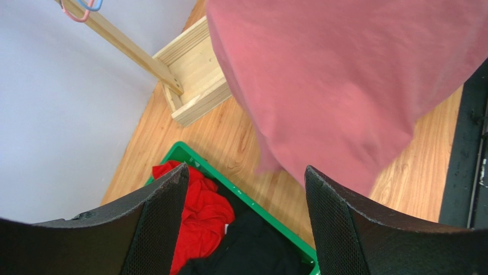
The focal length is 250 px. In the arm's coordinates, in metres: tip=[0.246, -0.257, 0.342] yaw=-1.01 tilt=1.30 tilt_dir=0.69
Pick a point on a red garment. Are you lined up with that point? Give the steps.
Red garment: pixel (198, 200)
Where the gripper would land if lowered straight down: (326, 220)
Offset right in the image ≈ -0.230 m
Offset up in the image ≈ 0.037 m
Image right, in the arm's axes = (cos(yaw), sin(yaw)) = (cos(-1.01), sin(-1.01)) = (0.532, -0.847)
Image up, in the arm's axes = (-sin(yaw), cos(yaw)) = (0.847, 0.532)
Move = offset right × image right + offset up × image up = -0.230 × (0.532, -0.847) + 0.037 × (0.847, 0.532) = (-0.091, 0.214) m
New position = tip + move = (0.246, -0.257) + (-0.091, 0.214) = (0.155, -0.043) m
Distance to move = √((-0.091)² + 0.214²) = 0.233 m
Lined up (within 0.02 m)? 0.233 ≥ 0.02, so no
